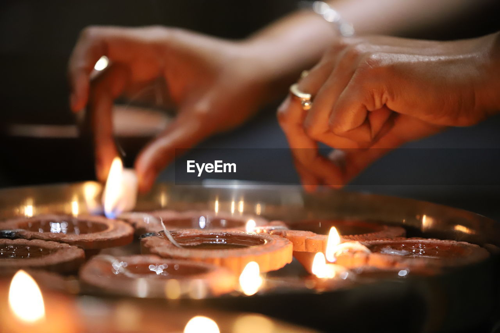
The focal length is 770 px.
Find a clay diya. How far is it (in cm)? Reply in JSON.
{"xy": [154, 276], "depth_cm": 28.7}
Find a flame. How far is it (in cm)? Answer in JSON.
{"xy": [119, 190], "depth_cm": 39.3}
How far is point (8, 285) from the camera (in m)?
0.26
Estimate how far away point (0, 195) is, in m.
0.38
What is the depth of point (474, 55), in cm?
35.4
